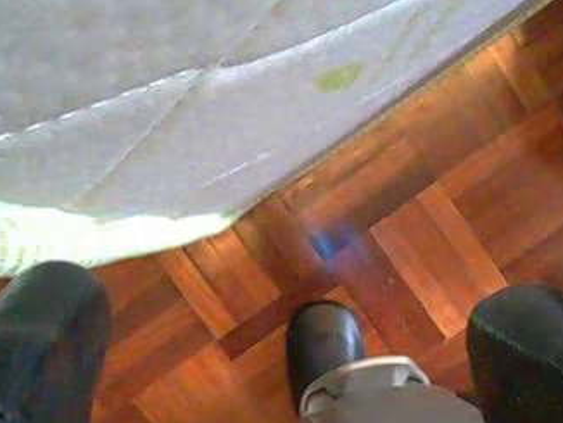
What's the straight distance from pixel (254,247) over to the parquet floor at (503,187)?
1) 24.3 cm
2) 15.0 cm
1
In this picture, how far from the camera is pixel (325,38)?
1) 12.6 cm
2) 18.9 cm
2
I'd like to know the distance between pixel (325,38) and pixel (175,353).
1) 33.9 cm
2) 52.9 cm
2
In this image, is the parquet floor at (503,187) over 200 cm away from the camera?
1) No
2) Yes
1
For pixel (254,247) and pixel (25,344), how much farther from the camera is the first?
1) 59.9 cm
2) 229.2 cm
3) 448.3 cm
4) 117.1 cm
1
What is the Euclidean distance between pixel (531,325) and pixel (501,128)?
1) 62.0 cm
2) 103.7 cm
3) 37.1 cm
1
